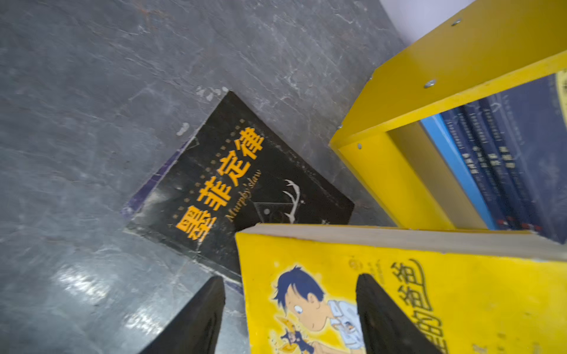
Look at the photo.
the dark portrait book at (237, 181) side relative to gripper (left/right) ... left
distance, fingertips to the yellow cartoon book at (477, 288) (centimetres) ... 10.5
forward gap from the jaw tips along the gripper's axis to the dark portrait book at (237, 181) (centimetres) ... 12.1
